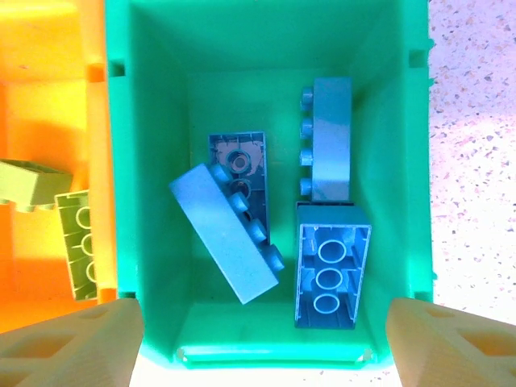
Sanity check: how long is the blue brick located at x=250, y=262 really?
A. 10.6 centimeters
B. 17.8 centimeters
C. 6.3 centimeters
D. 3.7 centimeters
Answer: C
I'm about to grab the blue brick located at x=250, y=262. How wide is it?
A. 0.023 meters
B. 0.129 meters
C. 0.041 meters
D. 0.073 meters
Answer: A
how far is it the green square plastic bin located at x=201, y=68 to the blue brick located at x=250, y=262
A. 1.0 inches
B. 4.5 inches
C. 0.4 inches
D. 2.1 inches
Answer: B
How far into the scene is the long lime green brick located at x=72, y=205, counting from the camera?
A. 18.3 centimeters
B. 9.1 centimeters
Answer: A
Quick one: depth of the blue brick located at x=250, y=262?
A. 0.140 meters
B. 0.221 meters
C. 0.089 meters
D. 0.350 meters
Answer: A
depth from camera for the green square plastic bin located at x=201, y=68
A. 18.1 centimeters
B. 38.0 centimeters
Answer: A
